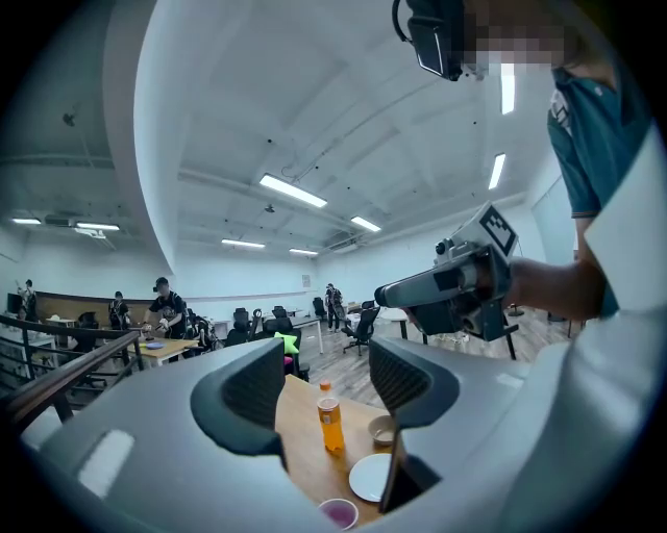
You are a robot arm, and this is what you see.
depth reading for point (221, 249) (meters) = 4.74
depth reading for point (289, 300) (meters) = 6.25
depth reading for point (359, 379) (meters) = 1.89
